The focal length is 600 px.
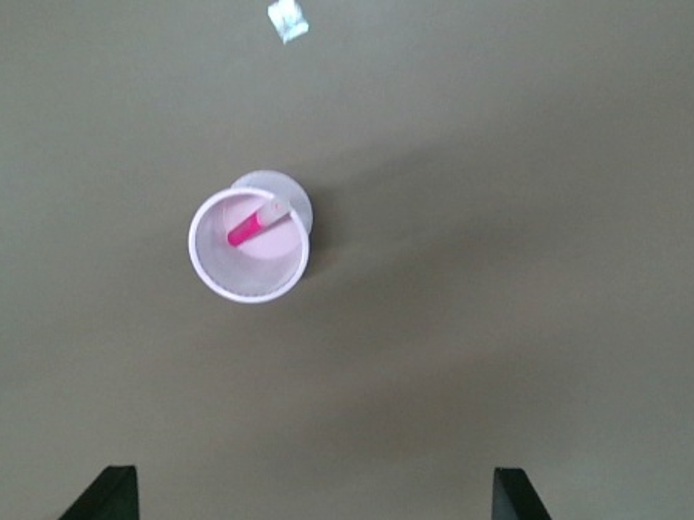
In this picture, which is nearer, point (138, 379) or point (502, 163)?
point (502, 163)

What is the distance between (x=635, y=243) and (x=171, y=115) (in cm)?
42.4

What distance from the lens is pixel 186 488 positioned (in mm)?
636

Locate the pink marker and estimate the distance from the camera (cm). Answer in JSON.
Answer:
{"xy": [257, 226], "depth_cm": 51.6}

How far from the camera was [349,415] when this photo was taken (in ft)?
1.975

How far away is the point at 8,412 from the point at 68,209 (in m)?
0.232

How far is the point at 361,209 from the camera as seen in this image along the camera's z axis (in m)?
0.532

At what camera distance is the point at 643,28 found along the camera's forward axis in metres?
0.476

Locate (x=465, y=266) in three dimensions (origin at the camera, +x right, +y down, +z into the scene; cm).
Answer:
(10.8, 0.6, 54.7)

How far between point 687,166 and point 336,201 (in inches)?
12.03

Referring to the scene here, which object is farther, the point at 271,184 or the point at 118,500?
the point at 271,184

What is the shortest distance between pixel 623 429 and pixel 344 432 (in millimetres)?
282

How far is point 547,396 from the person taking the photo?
0.590 m

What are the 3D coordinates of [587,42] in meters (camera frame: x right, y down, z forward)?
(0.196, -0.177, 0.480)

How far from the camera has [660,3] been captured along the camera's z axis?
0.469 metres

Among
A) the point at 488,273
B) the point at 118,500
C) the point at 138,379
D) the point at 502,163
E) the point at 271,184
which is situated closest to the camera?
the point at 118,500

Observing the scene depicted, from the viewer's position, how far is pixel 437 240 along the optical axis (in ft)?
1.769

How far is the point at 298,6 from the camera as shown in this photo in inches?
18.78

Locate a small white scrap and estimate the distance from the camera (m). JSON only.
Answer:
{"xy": [288, 19], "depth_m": 0.480}
